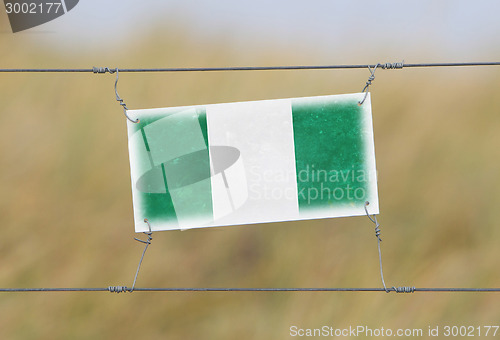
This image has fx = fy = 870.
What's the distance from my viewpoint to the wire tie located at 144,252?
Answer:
84.9 cm, roughly.
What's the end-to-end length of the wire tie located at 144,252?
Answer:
I'd say 7.2 cm.
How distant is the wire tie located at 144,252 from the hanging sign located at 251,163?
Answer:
About 13.6 cm, straight-line.
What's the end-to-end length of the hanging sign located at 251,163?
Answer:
close to 23.2 cm
